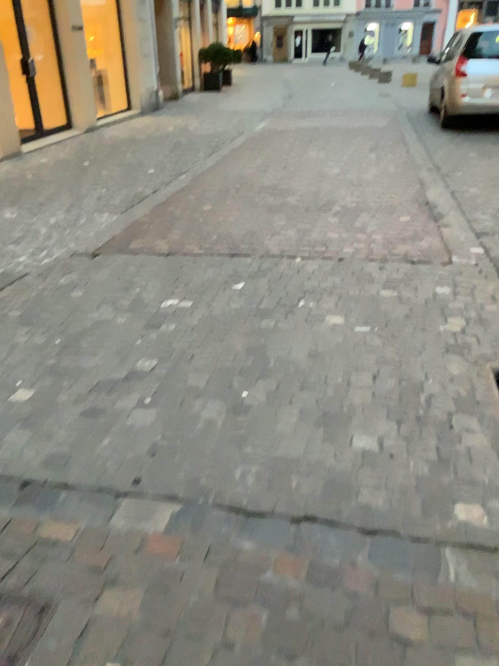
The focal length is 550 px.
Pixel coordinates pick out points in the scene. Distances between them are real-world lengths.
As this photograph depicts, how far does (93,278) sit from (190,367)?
1410 millimetres

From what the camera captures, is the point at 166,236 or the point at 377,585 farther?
the point at 166,236

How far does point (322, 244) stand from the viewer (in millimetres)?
3975

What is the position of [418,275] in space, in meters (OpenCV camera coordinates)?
(1.07, -0.32, 3.47)

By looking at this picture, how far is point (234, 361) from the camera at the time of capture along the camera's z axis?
2504 millimetres

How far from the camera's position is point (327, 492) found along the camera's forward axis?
176 cm

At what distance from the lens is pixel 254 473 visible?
6.05 feet

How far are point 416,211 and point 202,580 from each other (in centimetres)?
381

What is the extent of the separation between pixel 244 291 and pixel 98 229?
1822 millimetres

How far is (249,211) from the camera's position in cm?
460

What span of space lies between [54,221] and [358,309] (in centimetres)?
293

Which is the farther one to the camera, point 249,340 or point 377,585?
point 249,340

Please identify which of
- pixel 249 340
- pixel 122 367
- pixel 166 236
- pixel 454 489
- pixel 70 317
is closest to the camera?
pixel 454 489

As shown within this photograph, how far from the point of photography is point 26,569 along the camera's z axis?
59.6 inches

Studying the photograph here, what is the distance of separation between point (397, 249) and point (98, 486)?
2.82 metres

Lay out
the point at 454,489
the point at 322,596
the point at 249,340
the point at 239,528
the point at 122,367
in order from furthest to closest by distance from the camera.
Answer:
the point at 249,340, the point at 122,367, the point at 454,489, the point at 239,528, the point at 322,596

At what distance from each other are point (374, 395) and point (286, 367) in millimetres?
416

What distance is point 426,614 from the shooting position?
138cm

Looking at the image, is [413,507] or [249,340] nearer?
[413,507]

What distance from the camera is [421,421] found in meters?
2.10

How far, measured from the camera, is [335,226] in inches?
168

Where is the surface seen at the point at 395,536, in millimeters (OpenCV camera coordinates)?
(429, 614, 1604)

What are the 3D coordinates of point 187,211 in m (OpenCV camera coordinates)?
(-0.52, -0.98, 4.69)
